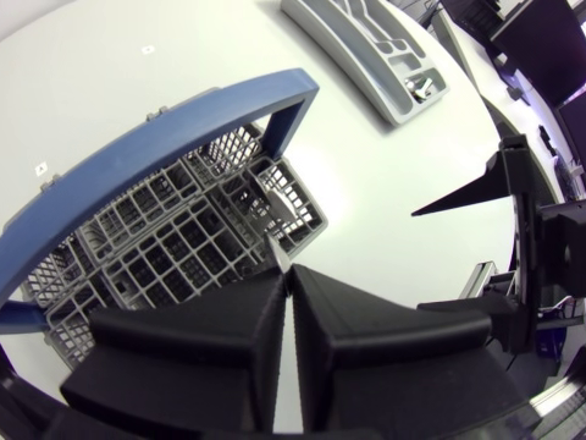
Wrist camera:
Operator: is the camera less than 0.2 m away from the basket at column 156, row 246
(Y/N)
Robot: Y
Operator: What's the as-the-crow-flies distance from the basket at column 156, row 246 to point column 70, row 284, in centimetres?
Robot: 6.8 cm
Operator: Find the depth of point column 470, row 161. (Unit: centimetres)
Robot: 52.1 cm
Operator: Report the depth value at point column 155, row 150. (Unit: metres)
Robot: 0.081 m
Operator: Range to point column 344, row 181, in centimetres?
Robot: 37.7 cm
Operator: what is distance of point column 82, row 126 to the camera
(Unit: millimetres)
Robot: 262 mm
